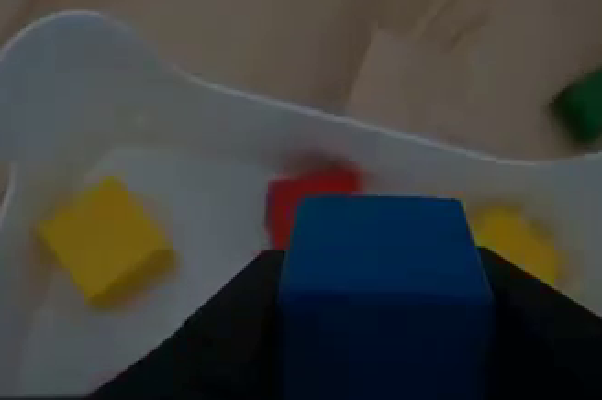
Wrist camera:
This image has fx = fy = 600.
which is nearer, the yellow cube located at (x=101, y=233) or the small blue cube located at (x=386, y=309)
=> the small blue cube
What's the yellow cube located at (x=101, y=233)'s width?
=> 2.9 centimeters
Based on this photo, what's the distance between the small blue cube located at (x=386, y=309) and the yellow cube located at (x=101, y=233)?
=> 13.6 centimeters
